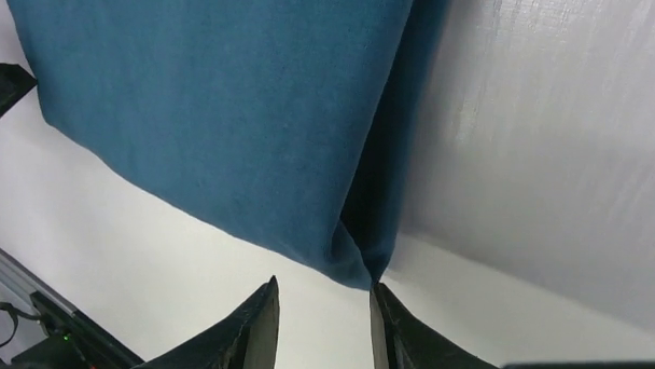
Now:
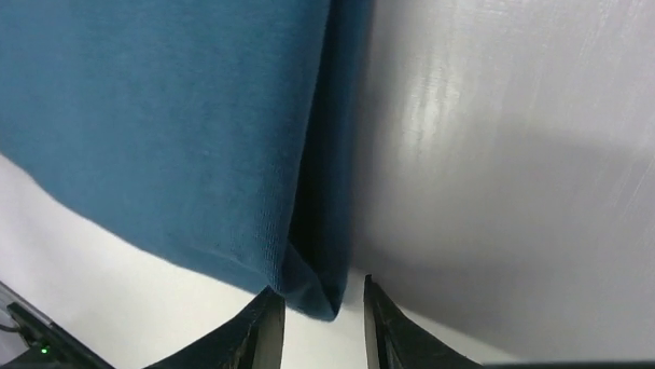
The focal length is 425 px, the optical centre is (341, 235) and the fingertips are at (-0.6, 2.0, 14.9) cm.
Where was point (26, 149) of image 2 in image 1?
[105, 132]
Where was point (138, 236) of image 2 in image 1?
[207, 209]
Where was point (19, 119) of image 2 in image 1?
[104, 105]
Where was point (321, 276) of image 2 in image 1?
[366, 252]
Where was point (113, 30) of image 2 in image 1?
[223, 26]
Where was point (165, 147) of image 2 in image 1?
[247, 122]
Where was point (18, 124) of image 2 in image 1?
[102, 110]
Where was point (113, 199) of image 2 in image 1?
[188, 175]
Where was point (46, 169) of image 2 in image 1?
[123, 148]
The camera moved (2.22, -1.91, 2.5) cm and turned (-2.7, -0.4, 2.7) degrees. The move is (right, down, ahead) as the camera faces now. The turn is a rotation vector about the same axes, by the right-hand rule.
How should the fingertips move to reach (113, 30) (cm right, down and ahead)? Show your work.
Same point in image 1: (223, 26)
Lens distortion: small
Without the rotation = (223, 26) rotated by (2.7, 0.4, -2.7) degrees = (213, 7)
Parallax in x = 213 - 113 = 100 px
Pixels from centre = 213 - 341 = -128 px
Depth = (focal length * move right - pixels from centre * move ahead) / parallax = (425 * 2.22 - (-128) * 2.5) / 100 = (943.5 - (-320)) / 100 = 1263.5 / 100 = 12.6 cm
Right of the camera ≈ -6.9 cm
Down from the camera ≈ -6.2 cm
Offset = (right, down, depth) - fingertips = (-6.9, -6.2, 12.6) - (-0.6, 2.0, 14.9) = (-6.3, -8.2, -2.3) cm
If I closed now, would that point be between the fingertips? no
